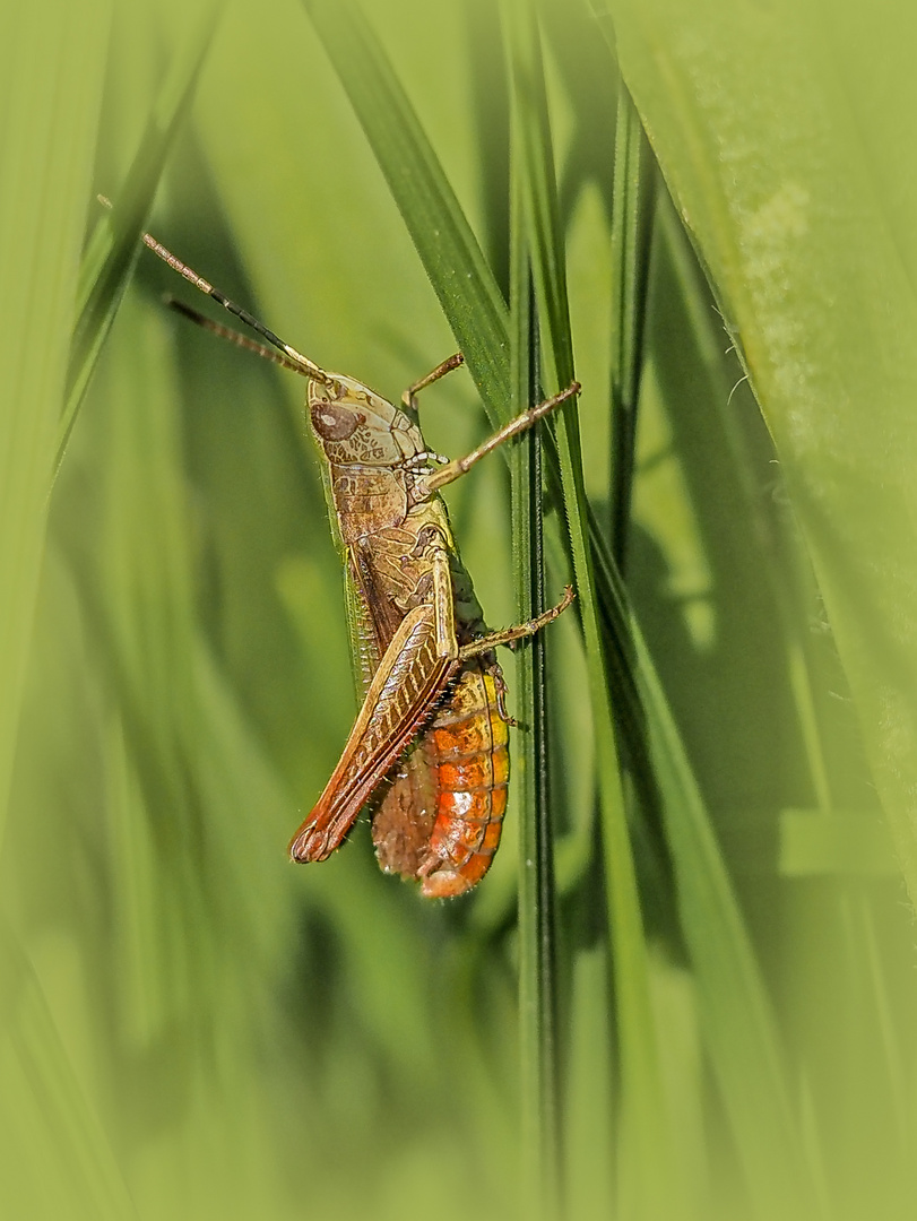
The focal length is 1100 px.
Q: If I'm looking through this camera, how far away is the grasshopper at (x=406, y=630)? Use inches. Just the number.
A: 1.4
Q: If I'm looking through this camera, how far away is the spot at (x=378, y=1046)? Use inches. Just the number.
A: 1.6
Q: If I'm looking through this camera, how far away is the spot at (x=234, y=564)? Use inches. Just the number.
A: 1.6
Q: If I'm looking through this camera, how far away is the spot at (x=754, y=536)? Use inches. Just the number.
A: 1.4
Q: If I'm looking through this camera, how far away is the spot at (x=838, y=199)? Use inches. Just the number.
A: 0.8
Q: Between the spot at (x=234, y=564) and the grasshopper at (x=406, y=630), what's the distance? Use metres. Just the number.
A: 0.007
